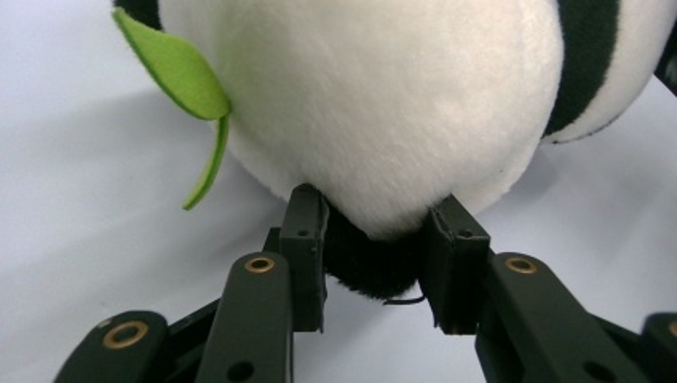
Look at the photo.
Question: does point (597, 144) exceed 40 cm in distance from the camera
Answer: no

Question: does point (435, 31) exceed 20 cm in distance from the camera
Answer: no

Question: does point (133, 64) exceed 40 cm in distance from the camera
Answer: no

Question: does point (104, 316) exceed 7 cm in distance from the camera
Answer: yes

